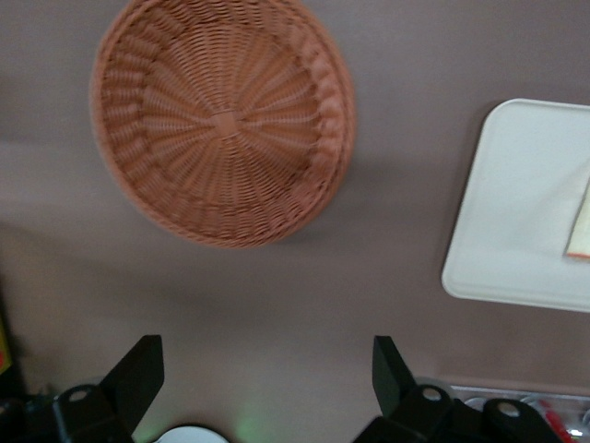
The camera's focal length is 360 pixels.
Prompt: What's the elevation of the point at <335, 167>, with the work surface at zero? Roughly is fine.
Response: It's 52 millimeters up.

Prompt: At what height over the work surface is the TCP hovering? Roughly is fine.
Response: I'd estimate 323 millimeters.

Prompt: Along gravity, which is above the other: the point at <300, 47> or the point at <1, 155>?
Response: It's the point at <300, 47>.

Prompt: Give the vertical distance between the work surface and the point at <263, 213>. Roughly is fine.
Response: It's 24 millimeters up.

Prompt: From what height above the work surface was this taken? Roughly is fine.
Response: The camera is at 457 millimeters.

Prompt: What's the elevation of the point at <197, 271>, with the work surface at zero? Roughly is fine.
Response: It's 0 millimeters up.

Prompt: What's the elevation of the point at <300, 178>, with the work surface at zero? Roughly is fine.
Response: Its height is 17 millimeters.

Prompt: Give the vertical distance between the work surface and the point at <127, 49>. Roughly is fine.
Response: Its height is 41 millimeters.

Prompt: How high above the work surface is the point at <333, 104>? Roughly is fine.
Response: It's 36 millimeters up.

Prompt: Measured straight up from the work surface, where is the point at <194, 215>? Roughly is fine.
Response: Its height is 30 millimeters.

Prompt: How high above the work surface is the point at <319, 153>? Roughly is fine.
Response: Its height is 24 millimeters.

